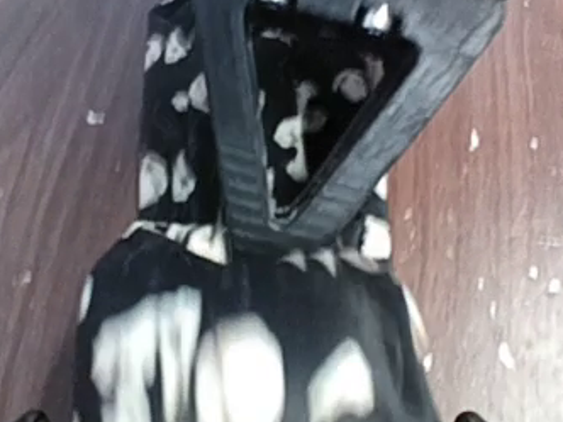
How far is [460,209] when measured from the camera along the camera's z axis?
0.527 ft

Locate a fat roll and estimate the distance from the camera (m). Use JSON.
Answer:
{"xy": [253, 382], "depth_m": 0.086}

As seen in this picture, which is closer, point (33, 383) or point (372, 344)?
point (372, 344)

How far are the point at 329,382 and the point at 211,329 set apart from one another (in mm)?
21

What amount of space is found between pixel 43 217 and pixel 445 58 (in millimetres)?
128

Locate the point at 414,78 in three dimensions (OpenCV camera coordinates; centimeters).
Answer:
(2.7, -2.6, 10.9)

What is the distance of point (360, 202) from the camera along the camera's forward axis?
0.12m

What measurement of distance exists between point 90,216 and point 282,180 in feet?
0.22

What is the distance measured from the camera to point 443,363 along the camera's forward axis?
13.9 centimetres

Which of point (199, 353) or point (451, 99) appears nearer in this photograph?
point (199, 353)

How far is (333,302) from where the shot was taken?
0.316ft

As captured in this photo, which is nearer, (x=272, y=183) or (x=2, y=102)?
(x=272, y=183)

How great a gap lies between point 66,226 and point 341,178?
0.305ft

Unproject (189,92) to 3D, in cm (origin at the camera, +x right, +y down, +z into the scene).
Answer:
(-2.5, -3.2, 14.8)

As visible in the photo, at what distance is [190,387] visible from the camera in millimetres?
87

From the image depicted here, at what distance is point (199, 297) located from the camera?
0.10m

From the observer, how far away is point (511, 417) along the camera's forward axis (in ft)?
0.43

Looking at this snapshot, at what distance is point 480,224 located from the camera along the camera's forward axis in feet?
0.52
